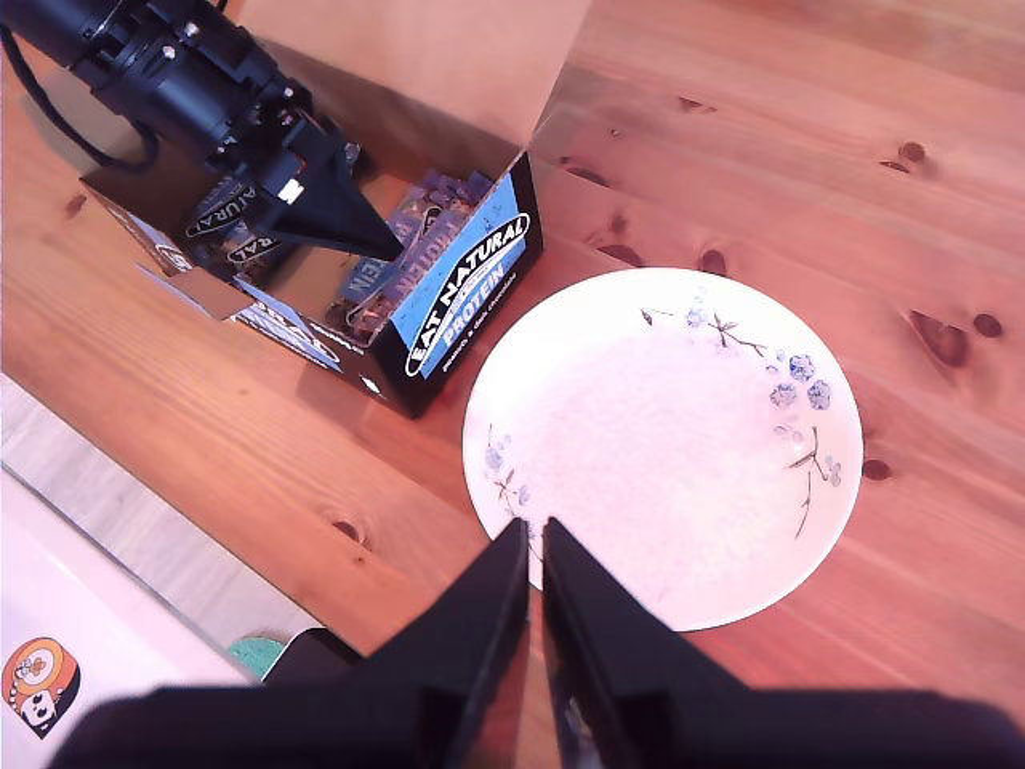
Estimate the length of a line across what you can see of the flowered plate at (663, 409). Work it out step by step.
True size: about 19.3 cm
Edges: (474, 384), (854, 501)
Size in pixels = sqrt((854 - 474)^2 + (501 - 384)^2) = 398 px
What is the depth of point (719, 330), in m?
0.401
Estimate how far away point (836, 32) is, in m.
0.518
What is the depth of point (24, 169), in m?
0.572
